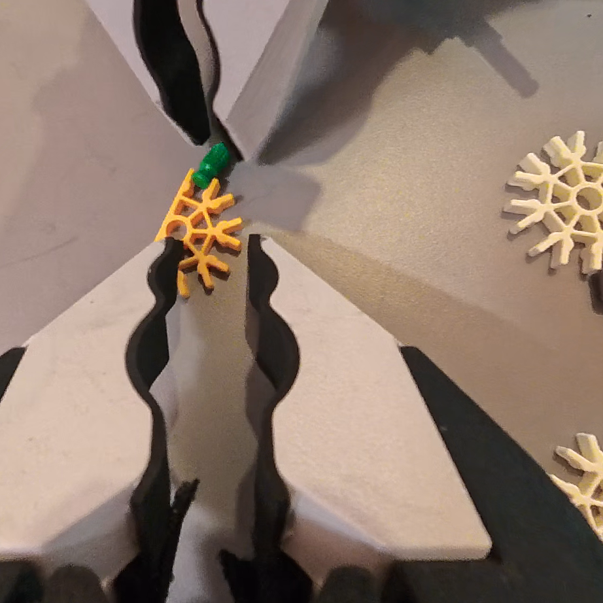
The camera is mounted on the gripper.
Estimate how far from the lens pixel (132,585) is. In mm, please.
138 mm
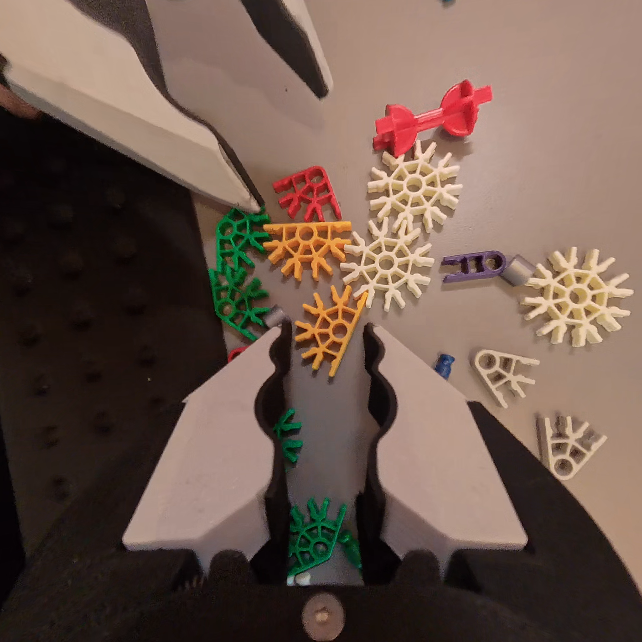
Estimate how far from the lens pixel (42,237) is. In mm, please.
162 mm
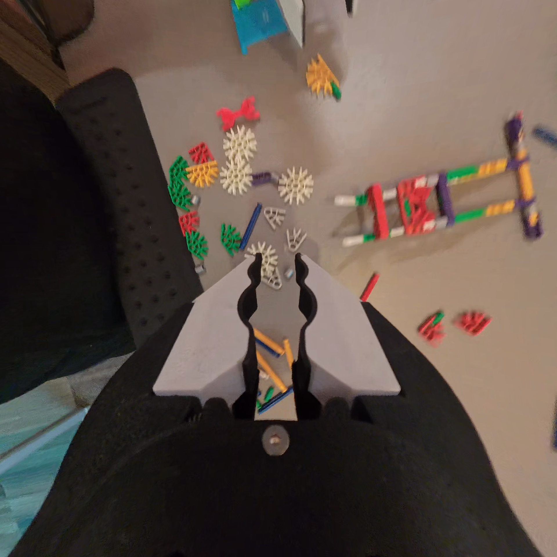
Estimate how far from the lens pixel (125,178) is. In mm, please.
266 mm
